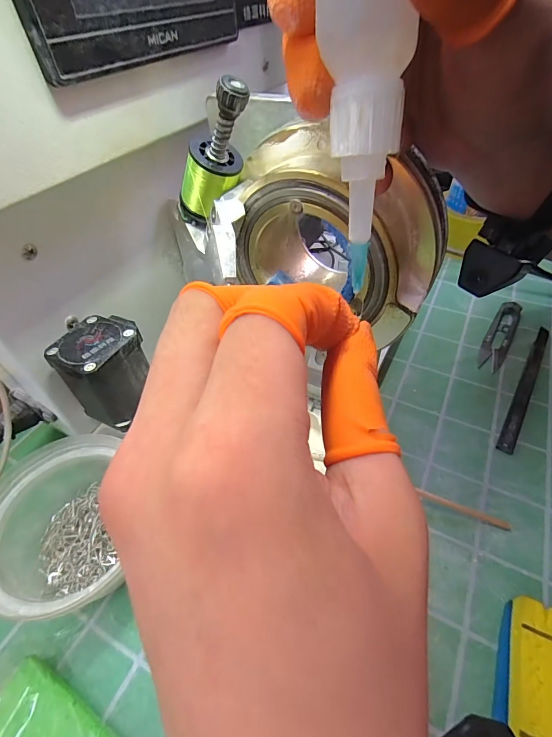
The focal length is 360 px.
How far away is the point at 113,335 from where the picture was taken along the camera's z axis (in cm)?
21.9

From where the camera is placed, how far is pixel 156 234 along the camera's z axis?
275 mm

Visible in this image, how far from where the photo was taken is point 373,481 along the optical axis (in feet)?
0.307

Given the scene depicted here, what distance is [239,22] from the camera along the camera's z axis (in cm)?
22.6

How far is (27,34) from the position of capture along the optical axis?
0.456ft

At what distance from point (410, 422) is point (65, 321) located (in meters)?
0.262

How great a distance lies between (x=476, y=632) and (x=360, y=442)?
0.180 m

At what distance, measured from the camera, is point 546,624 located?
0.181 metres

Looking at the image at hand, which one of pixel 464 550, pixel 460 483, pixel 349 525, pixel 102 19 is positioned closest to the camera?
pixel 349 525

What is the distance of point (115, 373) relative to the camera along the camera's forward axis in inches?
8.50

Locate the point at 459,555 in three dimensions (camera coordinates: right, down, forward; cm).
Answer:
(11.5, 11.7, 22.7)

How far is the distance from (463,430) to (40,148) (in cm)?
31.7

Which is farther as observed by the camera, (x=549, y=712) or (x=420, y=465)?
(x=420, y=465)

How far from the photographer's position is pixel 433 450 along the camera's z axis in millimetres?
277

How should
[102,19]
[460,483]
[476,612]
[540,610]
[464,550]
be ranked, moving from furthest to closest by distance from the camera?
[460,483]
[464,550]
[476,612]
[540,610]
[102,19]

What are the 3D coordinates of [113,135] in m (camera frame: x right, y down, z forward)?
(-0.082, -0.118, 0.184)

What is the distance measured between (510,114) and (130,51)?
16.9 centimetres

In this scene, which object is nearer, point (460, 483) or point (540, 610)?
point (540, 610)

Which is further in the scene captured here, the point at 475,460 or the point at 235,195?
the point at 475,460

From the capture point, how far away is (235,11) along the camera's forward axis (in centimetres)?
21.8

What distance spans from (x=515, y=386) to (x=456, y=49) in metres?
0.277

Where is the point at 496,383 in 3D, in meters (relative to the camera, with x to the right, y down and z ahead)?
(0.192, 0.013, 0.317)
